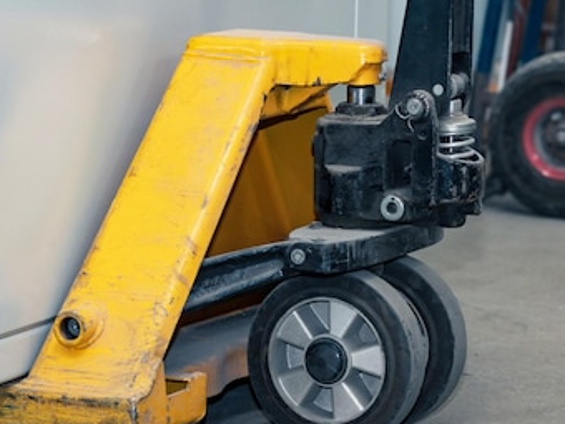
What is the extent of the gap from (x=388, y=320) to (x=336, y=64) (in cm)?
54

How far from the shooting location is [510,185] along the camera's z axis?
9.39 m

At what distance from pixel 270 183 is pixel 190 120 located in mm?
882

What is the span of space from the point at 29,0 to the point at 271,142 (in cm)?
134

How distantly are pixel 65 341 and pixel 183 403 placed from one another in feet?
0.84

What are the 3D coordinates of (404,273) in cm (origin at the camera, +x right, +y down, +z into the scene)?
(24, 12, 519)

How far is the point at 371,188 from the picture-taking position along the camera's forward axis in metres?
4.98

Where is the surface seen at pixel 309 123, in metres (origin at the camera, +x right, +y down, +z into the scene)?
(0.06, -0.20, 5.89)

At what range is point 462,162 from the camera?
4.97m

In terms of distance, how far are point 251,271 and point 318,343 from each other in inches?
7.7

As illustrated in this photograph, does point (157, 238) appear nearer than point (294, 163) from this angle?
Yes

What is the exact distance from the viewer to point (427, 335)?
5190 millimetres

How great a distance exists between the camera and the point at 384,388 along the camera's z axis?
4913 millimetres

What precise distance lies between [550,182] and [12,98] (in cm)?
496

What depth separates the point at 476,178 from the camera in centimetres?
503

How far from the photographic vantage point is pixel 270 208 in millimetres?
5857

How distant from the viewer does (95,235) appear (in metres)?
4.98

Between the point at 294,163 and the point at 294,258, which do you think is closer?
the point at 294,258

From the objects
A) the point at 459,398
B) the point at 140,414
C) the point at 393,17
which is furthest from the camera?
the point at 393,17

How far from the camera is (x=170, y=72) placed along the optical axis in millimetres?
5249

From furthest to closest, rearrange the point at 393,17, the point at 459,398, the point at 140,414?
the point at 393,17 → the point at 459,398 → the point at 140,414

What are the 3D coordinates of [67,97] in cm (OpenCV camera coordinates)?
(-39, -21, 475)

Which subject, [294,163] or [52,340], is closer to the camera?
[52,340]
